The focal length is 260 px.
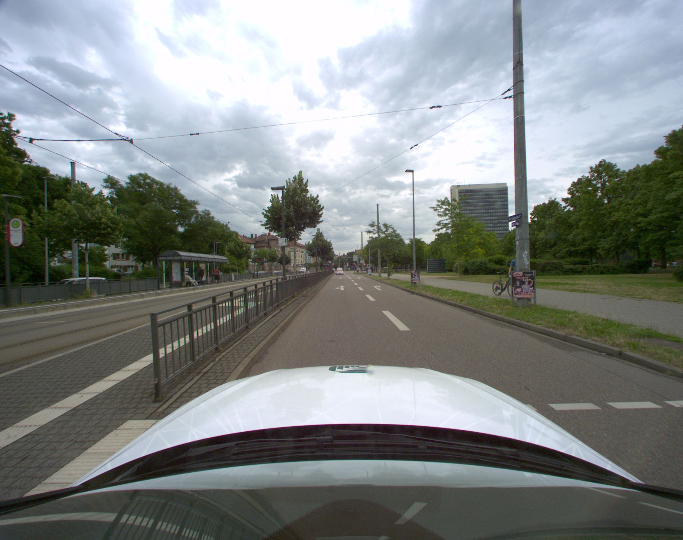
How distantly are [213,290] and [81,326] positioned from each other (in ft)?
44.5

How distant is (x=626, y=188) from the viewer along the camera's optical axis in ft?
88.5

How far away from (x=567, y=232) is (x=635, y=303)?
40006 mm

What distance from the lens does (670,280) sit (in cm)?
1523

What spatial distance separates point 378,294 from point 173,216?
3069 centimetres

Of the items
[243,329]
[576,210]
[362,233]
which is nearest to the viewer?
[243,329]

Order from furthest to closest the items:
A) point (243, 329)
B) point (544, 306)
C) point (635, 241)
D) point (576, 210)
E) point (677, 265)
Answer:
1. point (576, 210)
2. point (635, 241)
3. point (677, 265)
4. point (544, 306)
5. point (243, 329)

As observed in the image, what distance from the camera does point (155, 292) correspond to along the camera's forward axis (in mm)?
15728

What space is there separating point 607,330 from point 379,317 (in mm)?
5115

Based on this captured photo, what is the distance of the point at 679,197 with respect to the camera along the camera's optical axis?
16.0m

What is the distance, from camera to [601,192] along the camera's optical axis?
3151 centimetres

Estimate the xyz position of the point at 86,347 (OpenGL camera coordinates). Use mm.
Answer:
(-4749, -1424, -4668)

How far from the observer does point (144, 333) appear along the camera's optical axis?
17.8ft

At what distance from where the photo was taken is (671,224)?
18865mm

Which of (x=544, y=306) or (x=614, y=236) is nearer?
(x=544, y=306)

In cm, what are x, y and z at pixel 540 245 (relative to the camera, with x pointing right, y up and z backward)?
(3803, 450, -5006)

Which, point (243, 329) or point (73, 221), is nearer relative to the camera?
point (243, 329)

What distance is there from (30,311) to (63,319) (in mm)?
1863

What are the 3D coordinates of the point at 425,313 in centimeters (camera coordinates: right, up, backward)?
(263, -146, -850)

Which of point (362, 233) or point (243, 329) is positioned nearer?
point (243, 329)

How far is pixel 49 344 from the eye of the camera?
554 centimetres

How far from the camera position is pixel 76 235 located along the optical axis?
12.5 m

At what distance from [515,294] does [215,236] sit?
132ft
